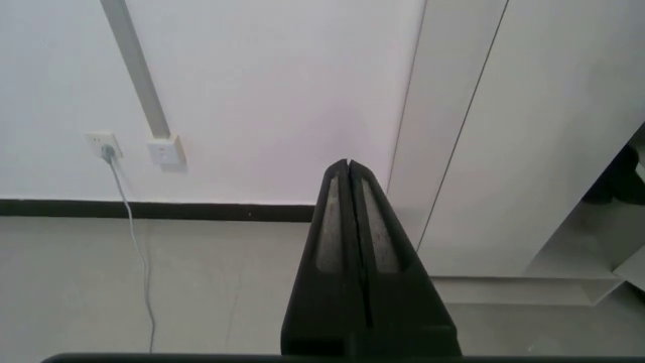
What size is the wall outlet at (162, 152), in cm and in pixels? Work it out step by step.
Actual size ≈ 6.4 cm
Endpoints: (151, 155), (182, 149)
Size in pixels = √((182 − 151)² + (155 − 149)²) = 32 px
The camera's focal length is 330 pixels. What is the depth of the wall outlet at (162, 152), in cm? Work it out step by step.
Depth = focal length × actual size ÷ size in pixels = 330 × 6.4 ÷ 32 = 66.0 cm
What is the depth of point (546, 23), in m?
0.310
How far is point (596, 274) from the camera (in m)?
0.643
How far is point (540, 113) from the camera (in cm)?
37.8
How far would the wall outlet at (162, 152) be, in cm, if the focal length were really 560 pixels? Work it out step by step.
Depth = focal length × actual size ÷ size in pixels = 560 × 6.4 ÷ 32 = 112.0 cm
